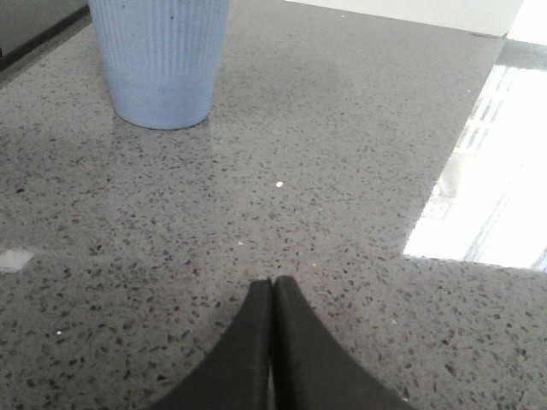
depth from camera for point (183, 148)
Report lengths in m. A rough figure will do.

About 0.22 meters.

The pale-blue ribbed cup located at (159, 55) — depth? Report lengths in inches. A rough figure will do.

About 8 inches.

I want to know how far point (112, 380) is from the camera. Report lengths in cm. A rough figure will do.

About 12 centimeters.

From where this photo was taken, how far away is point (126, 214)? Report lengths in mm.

About 176 millimeters.

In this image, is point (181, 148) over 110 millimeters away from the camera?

Yes.

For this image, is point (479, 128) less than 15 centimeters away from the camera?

No.

